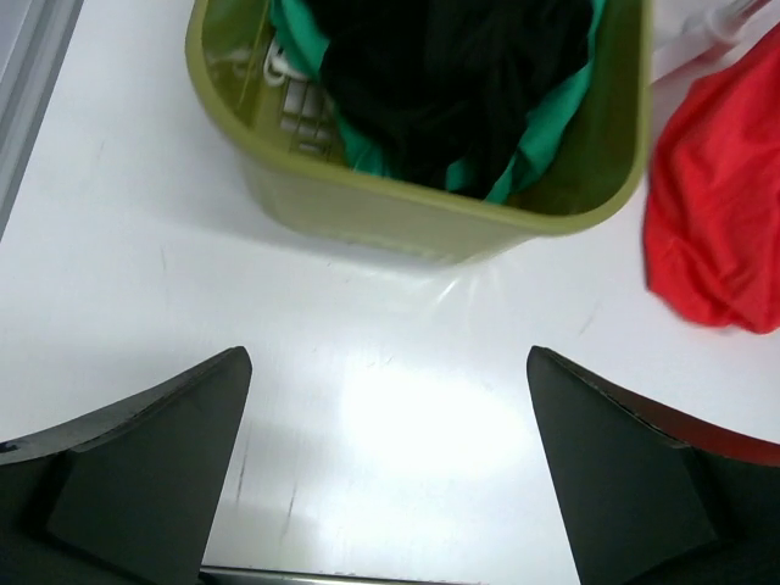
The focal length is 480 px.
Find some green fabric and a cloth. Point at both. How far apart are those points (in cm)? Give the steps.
Green fabric: pixel (299, 35), depth ≈ 36.8 cm
Cloth: pixel (713, 204), depth ≈ 46.2 cm
Difference across the image ≈ 40.1 cm
Depth difference = 46.2 - 36.8 = 9.4 cm
Total distance = sqrt(difference across the image^2 + depth difference^2) = sqrt(40.1^2 + 9.4^2) = 41.2 cm
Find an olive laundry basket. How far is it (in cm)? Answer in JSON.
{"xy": [280, 127], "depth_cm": 40.2}
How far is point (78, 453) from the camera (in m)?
0.07
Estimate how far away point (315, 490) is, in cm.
37.3
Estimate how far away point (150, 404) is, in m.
0.10
